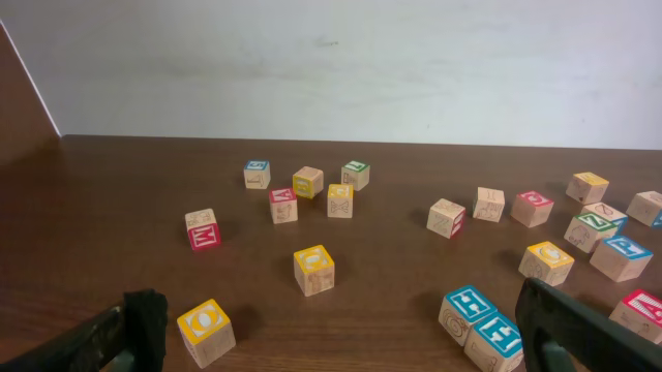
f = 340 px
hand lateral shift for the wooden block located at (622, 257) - Right by 281 millimeters
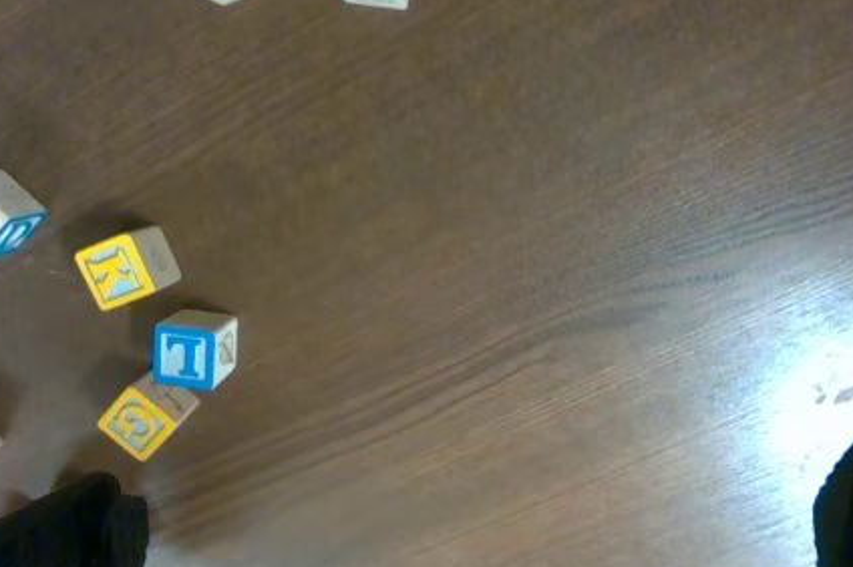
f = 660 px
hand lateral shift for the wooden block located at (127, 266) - Left by 152 millimeters
